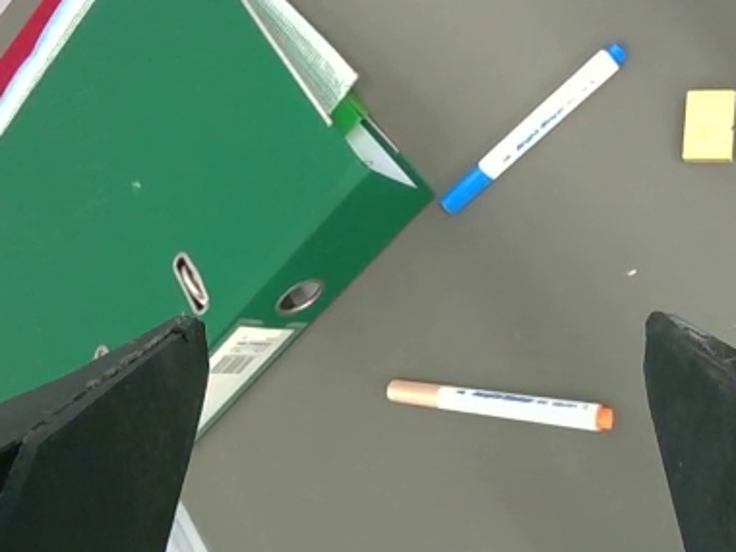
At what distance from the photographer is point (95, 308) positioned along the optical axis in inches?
18.73

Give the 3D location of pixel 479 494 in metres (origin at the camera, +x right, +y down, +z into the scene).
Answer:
(0.060, 0.116, 0.406)

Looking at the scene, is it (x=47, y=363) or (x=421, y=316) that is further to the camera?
(x=47, y=363)

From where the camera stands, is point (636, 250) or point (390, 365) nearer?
point (636, 250)

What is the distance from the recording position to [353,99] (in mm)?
444

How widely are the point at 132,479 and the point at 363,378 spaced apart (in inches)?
12.91

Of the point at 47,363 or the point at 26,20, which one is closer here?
the point at 47,363

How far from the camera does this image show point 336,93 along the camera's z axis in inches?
16.68

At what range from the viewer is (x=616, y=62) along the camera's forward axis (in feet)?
1.206

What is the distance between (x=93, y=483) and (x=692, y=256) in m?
0.316

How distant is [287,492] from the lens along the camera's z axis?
468mm

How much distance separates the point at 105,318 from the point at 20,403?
38.3 centimetres

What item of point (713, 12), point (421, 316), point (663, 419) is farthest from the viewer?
point (421, 316)

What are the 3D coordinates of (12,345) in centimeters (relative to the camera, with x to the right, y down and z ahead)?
(-23.8, 4.6, 52.5)

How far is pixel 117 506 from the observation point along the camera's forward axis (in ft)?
0.370

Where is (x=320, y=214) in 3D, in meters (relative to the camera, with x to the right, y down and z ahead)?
(-0.023, -0.031, 0.379)

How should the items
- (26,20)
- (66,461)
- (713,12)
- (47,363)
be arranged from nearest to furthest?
(66,461)
(713,12)
(47,363)
(26,20)

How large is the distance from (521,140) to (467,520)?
0.205m

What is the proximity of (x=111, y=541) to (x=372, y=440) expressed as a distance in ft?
1.101

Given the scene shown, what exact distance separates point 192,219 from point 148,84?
0.350 ft

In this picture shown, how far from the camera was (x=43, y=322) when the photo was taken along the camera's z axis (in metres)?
0.508

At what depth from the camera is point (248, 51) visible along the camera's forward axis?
0.427 m

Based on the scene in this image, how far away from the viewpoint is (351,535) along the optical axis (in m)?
0.445
